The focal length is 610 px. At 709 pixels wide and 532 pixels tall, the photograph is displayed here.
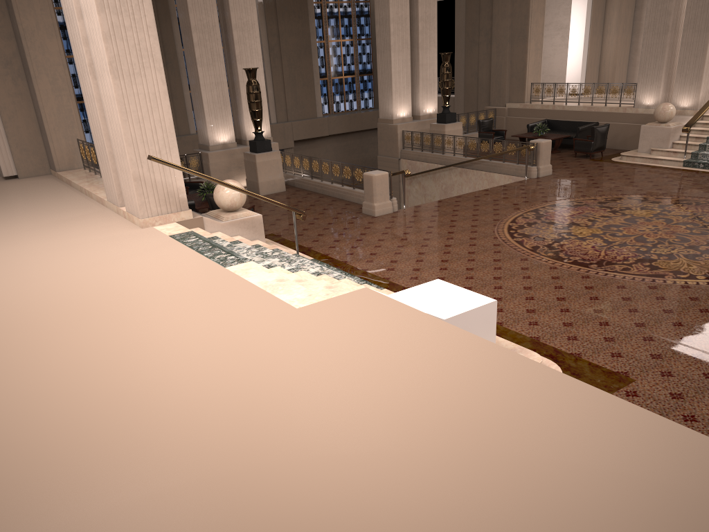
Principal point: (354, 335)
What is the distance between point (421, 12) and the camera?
57.0 feet

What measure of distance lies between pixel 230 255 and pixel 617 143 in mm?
14319

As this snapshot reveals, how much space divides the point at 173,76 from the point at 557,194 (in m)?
14.1

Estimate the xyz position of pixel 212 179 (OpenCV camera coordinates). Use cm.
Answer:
(-189, -208, 811)

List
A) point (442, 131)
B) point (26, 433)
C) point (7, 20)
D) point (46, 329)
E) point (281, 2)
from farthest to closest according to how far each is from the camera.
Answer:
point (281, 2), point (442, 131), point (7, 20), point (46, 329), point (26, 433)

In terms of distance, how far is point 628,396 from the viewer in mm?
5576

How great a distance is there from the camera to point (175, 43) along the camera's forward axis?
66.3 feet

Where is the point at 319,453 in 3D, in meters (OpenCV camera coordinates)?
(-0.20, 0.66, 3.45)

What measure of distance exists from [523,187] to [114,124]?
29.3 feet

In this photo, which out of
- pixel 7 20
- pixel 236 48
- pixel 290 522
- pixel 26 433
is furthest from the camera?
pixel 236 48

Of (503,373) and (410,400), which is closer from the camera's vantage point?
(410,400)

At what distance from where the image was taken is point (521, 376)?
409 cm

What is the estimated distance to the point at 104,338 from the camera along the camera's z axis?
5099 millimetres

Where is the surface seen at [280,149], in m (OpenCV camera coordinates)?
(-2.87, -7.18, 23.54)

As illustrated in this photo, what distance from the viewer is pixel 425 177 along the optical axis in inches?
689

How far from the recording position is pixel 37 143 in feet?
42.6

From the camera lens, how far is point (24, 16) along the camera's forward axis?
11.6 meters

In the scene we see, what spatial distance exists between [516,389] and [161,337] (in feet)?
9.44

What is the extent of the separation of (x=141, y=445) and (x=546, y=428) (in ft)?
7.83

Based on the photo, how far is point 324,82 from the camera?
24.4 metres

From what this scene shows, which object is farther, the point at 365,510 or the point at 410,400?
the point at 410,400

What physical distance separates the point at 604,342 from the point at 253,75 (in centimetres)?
1061

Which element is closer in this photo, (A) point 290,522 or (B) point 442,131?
(A) point 290,522
